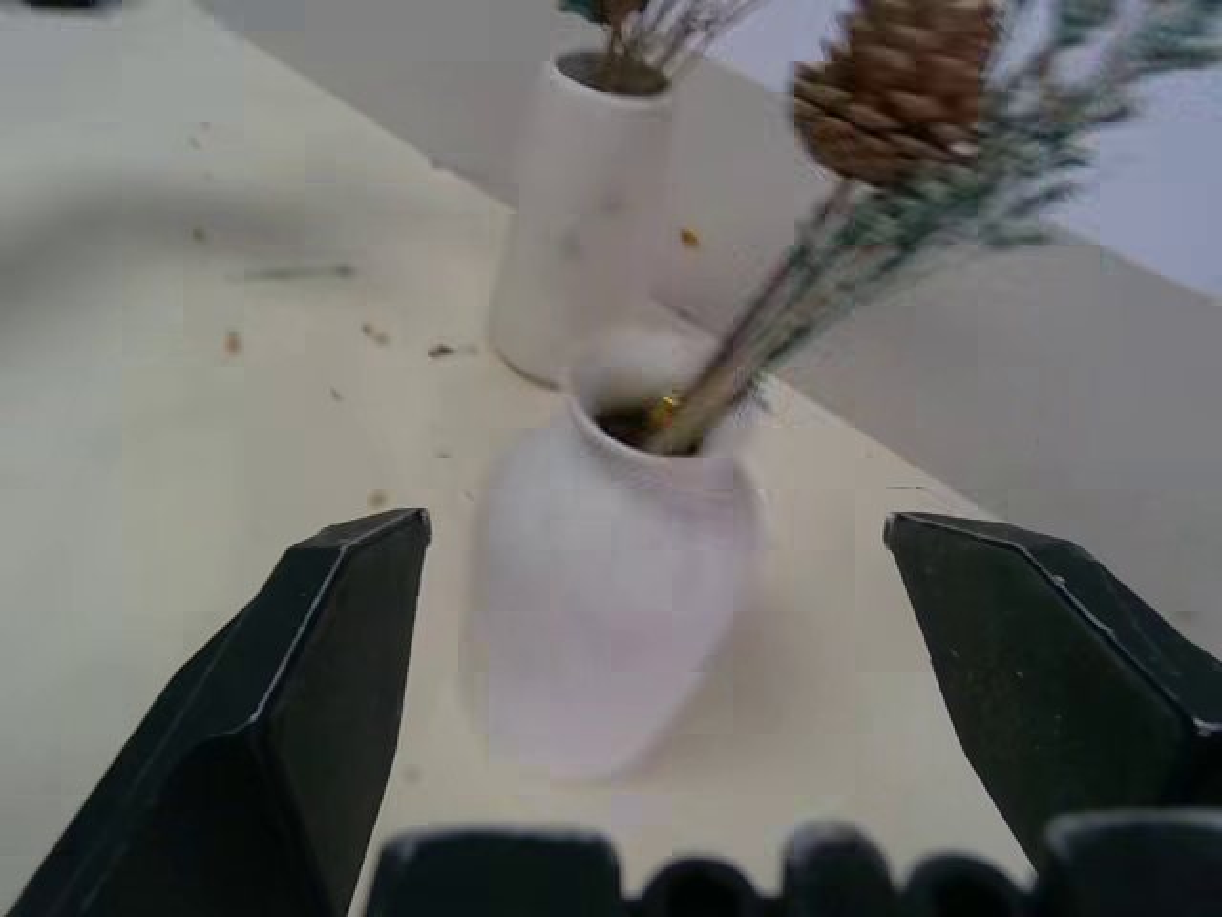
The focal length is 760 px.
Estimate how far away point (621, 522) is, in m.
0.17
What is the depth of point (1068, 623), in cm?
6.9
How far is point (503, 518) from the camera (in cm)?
18.8
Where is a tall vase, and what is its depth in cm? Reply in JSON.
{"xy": [596, 148], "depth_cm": 29.3}
